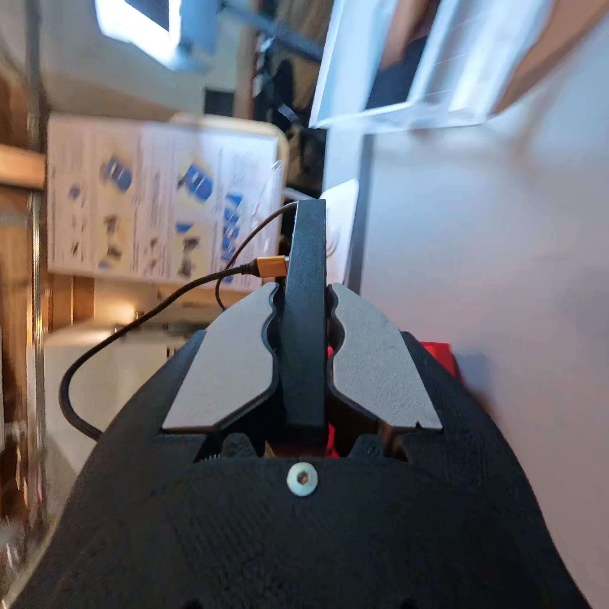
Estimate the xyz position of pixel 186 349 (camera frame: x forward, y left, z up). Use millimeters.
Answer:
(85, 40, -15)

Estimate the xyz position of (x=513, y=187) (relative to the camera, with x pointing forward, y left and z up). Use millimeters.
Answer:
(259, -211, 118)

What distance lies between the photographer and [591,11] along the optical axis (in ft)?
0.326

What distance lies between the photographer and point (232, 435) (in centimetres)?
6.0

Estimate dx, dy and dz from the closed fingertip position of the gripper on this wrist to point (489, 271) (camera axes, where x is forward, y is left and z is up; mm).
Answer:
(131, -199, 27)

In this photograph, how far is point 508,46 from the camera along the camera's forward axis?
0.256 meters

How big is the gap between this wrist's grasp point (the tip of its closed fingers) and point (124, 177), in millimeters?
534

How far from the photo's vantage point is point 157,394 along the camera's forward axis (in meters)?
0.070

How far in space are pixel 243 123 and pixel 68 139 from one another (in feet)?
1.103

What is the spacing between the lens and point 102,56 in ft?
11.610

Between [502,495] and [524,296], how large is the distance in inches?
10.36

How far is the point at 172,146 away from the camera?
47.3 cm

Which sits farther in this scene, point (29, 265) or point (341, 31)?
point (29, 265)

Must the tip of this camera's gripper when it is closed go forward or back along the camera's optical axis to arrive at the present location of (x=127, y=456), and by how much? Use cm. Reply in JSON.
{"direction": "back", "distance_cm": 8.8}

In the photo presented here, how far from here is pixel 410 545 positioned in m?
0.042

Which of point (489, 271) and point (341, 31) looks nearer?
point (489, 271)

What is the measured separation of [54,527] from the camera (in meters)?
3.608

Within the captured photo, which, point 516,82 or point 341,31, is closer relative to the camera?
point 516,82

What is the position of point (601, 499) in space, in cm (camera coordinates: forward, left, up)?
(19.5, -22.6, -14.9)

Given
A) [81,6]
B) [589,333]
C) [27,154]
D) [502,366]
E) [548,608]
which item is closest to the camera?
[548,608]

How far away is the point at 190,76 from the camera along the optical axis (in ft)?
12.941

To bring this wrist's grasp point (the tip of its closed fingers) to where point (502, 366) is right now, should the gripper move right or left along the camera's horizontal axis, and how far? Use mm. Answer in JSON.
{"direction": "right", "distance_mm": 201}

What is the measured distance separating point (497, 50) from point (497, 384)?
33.3cm

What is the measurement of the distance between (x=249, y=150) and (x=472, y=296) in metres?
0.442

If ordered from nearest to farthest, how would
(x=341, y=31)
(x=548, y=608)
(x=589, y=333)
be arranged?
(x=548, y=608) < (x=589, y=333) < (x=341, y=31)

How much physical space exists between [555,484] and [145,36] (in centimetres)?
72.2

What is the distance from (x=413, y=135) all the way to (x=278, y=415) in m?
0.451
